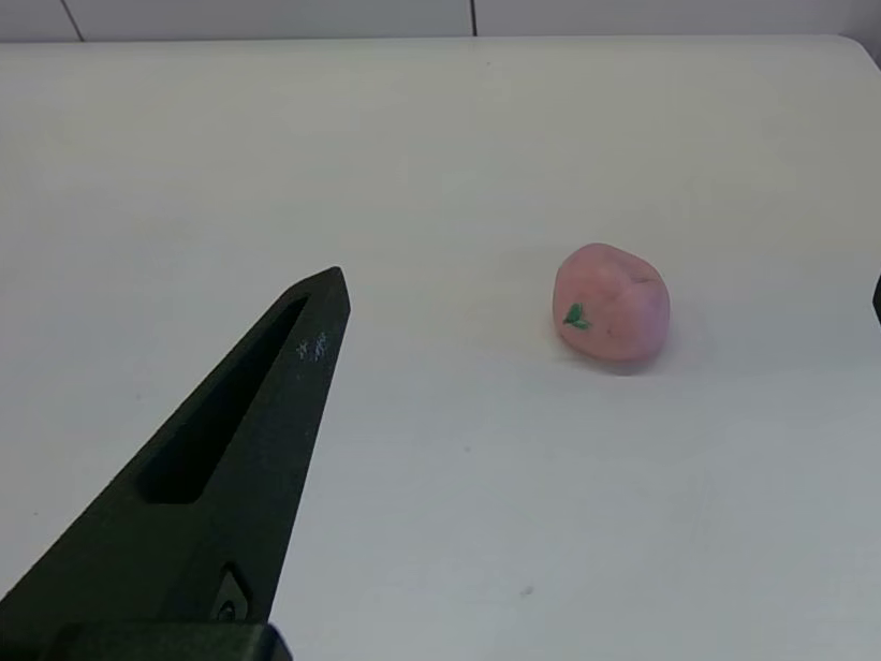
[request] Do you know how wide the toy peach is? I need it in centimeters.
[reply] ~6 centimeters
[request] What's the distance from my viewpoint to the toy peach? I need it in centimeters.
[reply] ~31 centimeters
